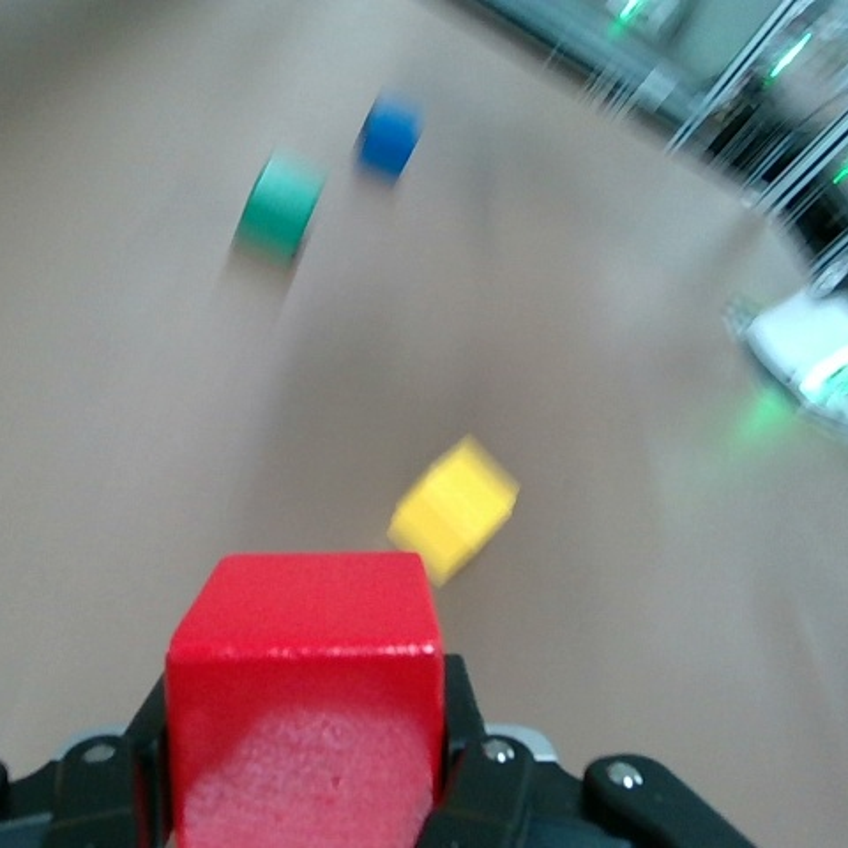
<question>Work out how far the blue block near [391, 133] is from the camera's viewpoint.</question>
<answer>71.0 cm</answer>
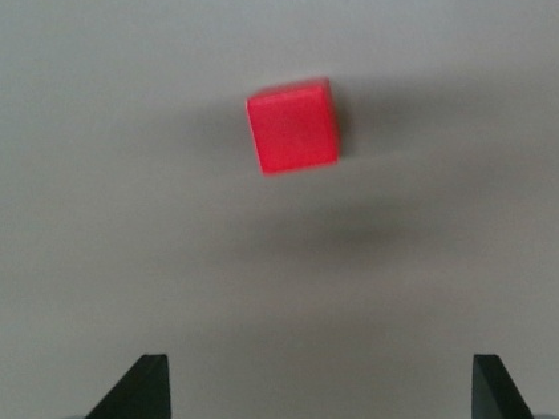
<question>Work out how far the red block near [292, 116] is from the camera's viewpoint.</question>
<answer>30.7 cm</answer>
